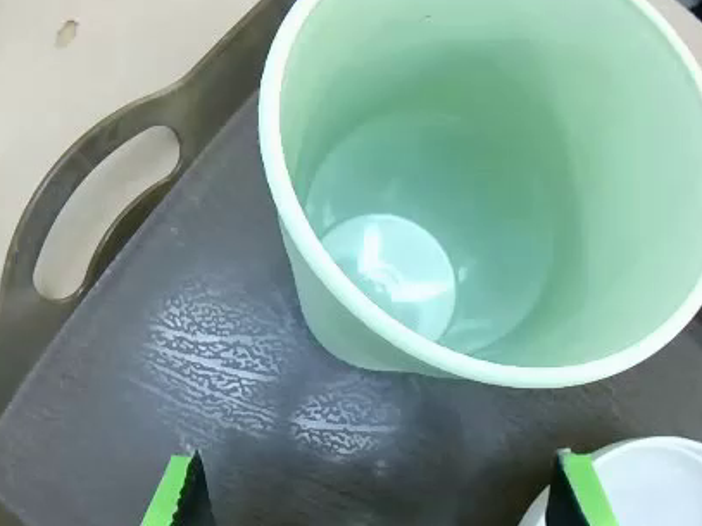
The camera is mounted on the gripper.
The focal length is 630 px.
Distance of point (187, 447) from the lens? 9.2 in
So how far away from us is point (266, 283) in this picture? 9.9 in
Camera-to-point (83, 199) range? 10.1 in
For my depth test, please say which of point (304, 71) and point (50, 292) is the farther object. Point (50, 292)
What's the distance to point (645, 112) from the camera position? 4.9 in
